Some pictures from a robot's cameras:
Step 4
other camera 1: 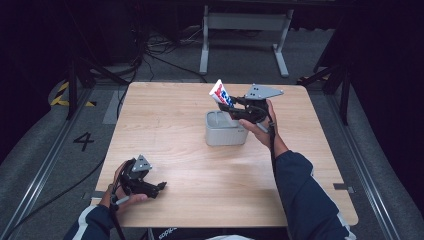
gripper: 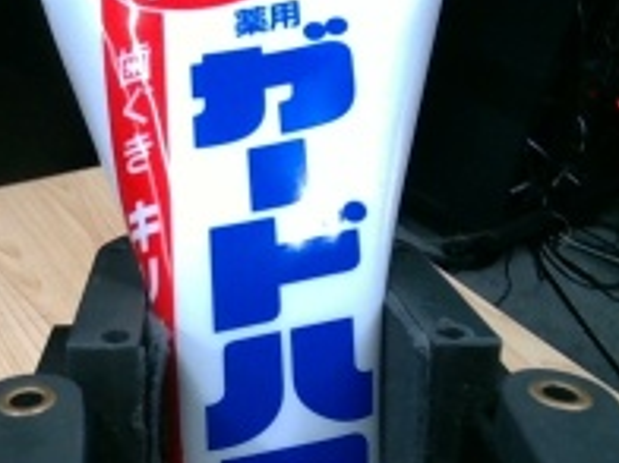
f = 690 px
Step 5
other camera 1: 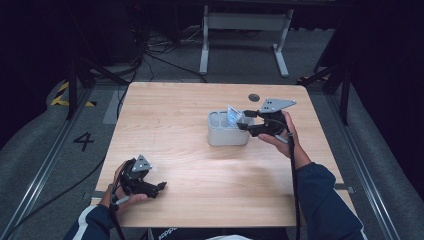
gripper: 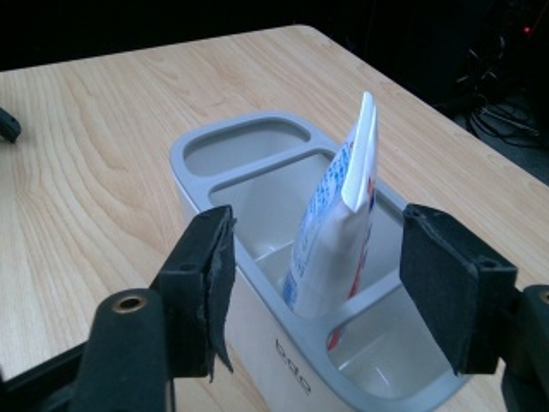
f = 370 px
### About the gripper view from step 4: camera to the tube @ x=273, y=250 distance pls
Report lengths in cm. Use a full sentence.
The distance between the lens and the tube @ x=273, y=250 is 8 cm.

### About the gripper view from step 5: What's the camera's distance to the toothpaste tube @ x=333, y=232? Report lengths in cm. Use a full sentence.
The camera is separated from the toothpaste tube @ x=333, y=232 by 11 cm.

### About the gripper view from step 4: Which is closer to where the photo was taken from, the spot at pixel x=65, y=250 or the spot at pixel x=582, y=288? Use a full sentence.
Weighing the spot at pixel x=65, y=250 against the spot at pixel x=582, y=288 for camera distance, the nearer is the spot at pixel x=65, y=250.

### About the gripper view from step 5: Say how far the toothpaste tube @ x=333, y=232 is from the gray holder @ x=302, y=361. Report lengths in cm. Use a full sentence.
As the crow flies, the toothpaste tube @ x=333, y=232 to the gray holder @ x=302, y=361 is 4 cm.

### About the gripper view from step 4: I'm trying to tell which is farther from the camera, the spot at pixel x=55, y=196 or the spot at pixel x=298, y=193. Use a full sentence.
Between the spot at pixel x=55, y=196 and the spot at pixel x=298, y=193, the object deeper in the scene is the spot at pixel x=55, y=196.

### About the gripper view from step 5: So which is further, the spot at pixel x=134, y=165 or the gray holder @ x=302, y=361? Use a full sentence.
For the spot at pixel x=134, y=165 versus the gray holder @ x=302, y=361, the deeper object is the spot at pixel x=134, y=165.

